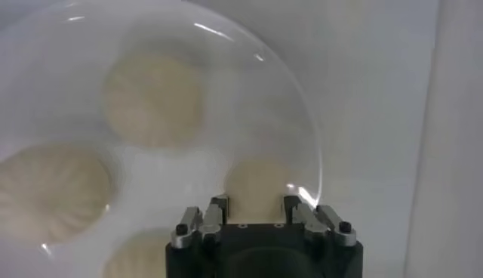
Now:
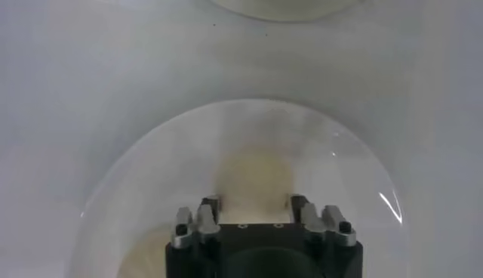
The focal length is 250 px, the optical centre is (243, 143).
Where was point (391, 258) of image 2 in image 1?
[309, 168]
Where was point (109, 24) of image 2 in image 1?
out of view
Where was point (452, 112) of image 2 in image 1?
[369, 21]
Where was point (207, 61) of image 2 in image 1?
out of view
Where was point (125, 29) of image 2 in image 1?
out of view
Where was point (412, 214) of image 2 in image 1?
[331, 124]
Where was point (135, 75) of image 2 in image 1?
out of view
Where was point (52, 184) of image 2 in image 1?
out of view
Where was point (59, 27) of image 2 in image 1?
out of view
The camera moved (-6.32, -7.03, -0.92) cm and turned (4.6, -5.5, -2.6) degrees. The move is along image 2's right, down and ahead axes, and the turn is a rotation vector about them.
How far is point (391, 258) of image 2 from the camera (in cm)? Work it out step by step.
Match in image 1: (309, 168)
Lens distortion: small
Without the rotation = (309, 168) rotated by (-4.6, 5.5, 2.6) degrees = (335, 193)
Parallax in y = 193 - 258 = -65 px
Pixels from centre = 193 - 143 = 50 px
Depth = (focal length × move down - pixels from centre × move ahead) / parallax = (250 × (-7.03) - 50 × (-0.92)) / (-65) = (-1757.5 - (-46)) / (-65) = -1711.5 / (-65) = 26.3 cm
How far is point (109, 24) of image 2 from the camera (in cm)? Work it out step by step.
Match in image 1: out of view, so can't triangulate
Estimated depth ≈ 21.9 cm
